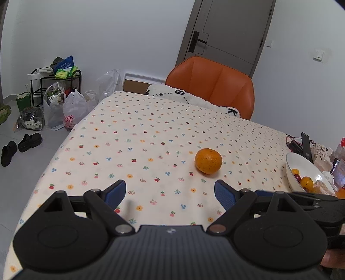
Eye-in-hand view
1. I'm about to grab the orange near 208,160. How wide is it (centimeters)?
Approximately 4.4 cm.
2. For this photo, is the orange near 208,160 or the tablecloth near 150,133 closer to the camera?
The orange.
